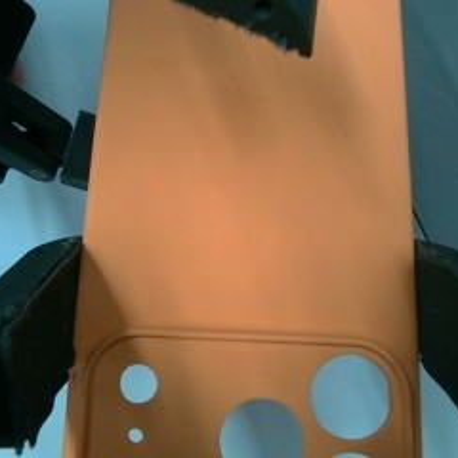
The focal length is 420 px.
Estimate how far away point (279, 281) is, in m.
0.079
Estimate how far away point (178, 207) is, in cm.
8.3
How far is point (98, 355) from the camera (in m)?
0.079
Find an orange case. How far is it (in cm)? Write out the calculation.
Location: (249, 260)
Endpoints: (86, 229), (411, 229)
Span in pixels = 411 - 86 = 325 px
Actual span ≈ 6.5 cm
Depth = focal length × actual span / span in pixels = 420 × 6.5 / 325 = 8.4 cm
